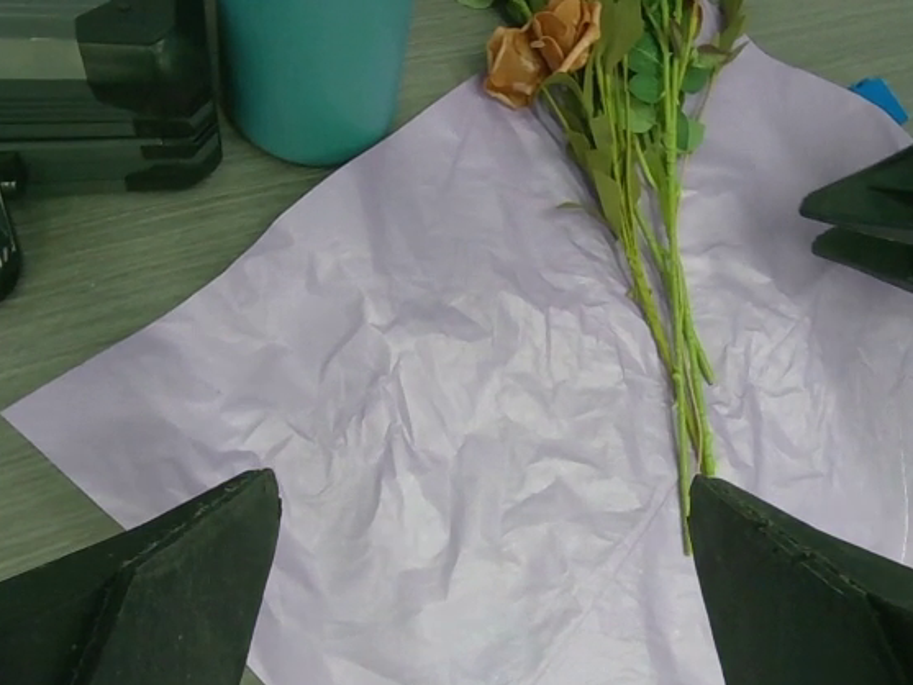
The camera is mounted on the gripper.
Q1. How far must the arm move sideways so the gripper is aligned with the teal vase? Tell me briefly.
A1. Probably 0.080 m left.

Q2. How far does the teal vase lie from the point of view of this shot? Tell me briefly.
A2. 0.326 m from the camera.

